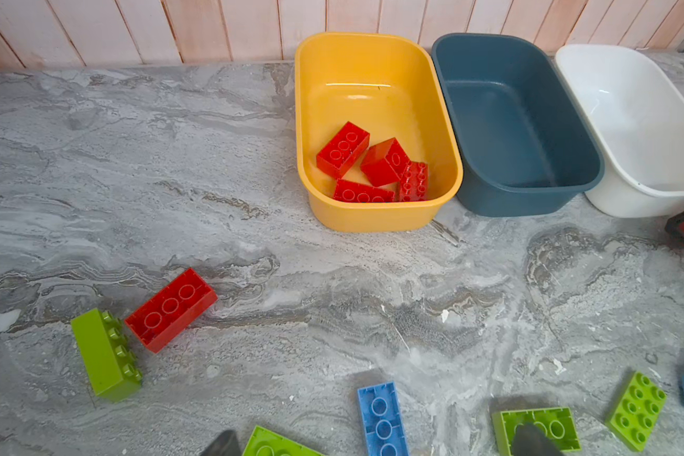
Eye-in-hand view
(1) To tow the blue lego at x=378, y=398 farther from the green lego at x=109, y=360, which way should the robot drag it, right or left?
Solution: Right.
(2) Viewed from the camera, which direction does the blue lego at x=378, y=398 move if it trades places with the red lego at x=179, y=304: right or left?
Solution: Left.
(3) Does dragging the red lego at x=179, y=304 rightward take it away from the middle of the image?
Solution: No.
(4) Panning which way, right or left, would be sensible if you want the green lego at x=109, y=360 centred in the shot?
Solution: Left.
